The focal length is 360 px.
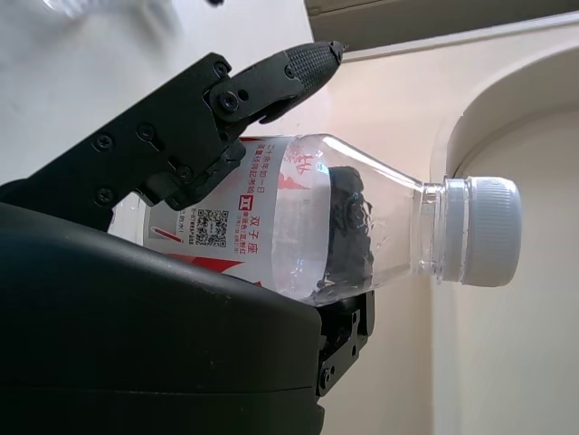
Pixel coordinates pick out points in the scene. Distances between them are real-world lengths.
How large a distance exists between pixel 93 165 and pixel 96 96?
266mm

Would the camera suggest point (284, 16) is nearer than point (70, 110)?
No

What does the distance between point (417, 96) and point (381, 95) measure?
0.285 ft

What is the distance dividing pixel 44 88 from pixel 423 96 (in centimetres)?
79.3

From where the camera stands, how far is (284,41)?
631 mm

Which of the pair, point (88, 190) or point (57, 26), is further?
point (57, 26)

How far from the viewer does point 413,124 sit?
2.717 ft

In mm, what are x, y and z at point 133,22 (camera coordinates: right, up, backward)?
(-147, 176, -316)

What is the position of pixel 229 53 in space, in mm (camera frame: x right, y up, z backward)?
(-89, 218, -467)

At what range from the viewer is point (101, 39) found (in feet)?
0.947

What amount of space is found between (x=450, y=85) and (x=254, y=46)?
0.527 metres

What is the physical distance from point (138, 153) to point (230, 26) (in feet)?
1.498

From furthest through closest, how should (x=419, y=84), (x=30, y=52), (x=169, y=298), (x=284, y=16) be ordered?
(x=419, y=84)
(x=284, y=16)
(x=30, y=52)
(x=169, y=298)

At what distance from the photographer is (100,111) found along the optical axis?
294 millimetres

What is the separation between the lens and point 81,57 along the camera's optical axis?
0.899 feet

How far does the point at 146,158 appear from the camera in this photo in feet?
0.251

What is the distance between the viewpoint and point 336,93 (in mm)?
924

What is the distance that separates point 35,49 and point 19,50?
1.1 cm

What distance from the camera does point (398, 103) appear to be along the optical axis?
0.861 metres

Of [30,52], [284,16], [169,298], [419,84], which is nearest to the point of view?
[169,298]

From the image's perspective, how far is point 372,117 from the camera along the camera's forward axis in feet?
2.847

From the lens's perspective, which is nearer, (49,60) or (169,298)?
(169,298)

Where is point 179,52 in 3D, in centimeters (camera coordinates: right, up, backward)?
(-12.5, 17.7, -37.7)
